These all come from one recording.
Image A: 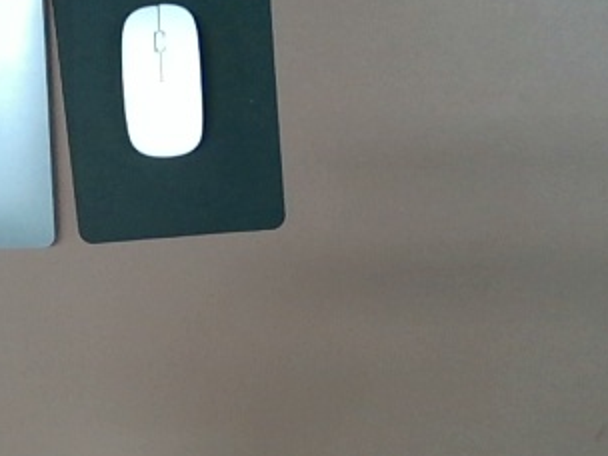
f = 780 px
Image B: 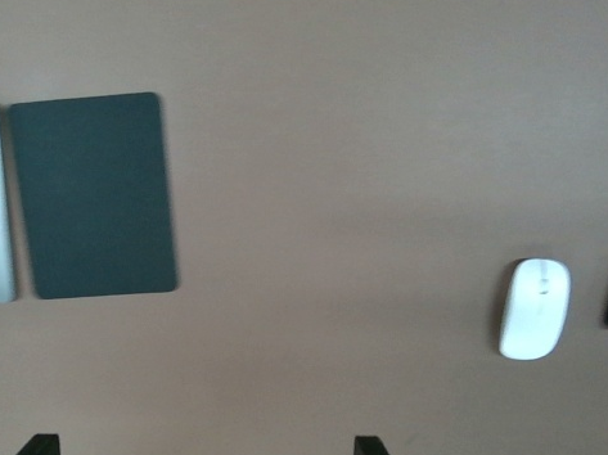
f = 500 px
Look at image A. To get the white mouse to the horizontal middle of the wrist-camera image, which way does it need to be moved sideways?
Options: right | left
right

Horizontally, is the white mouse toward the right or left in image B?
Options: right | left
right

